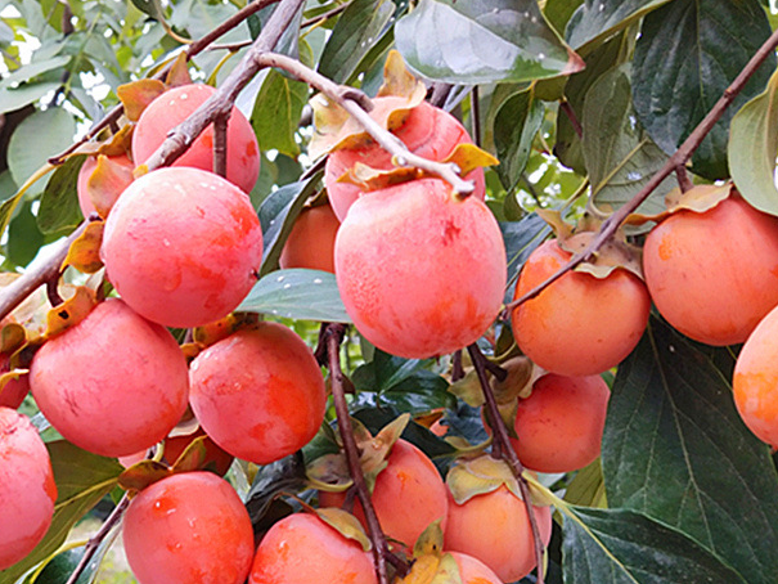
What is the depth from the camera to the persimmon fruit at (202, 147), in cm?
44.3
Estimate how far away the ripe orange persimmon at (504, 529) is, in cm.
51.6
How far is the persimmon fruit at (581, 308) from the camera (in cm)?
45.8
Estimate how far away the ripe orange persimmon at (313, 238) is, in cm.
51.5
